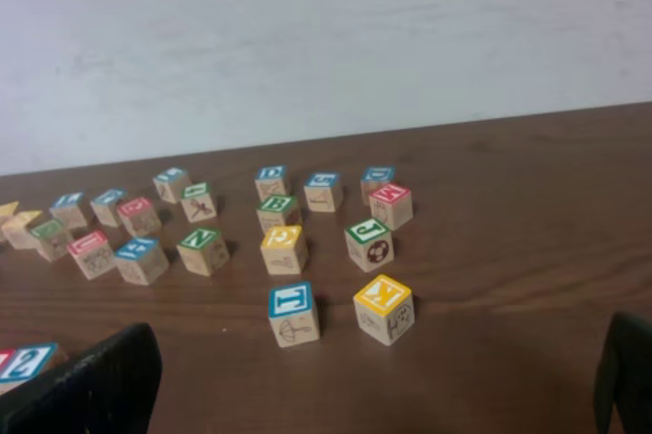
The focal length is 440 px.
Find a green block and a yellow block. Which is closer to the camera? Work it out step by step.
Green block: pixel (369, 229), depth ≈ 36.9 cm
Yellow block: pixel (384, 292), depth ≈ 30.4 cm
Compare the depths: 30.4 < 36.9
Closer: yellow block
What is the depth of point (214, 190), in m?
0.532
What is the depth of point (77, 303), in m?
0.383
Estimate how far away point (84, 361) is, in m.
0.075
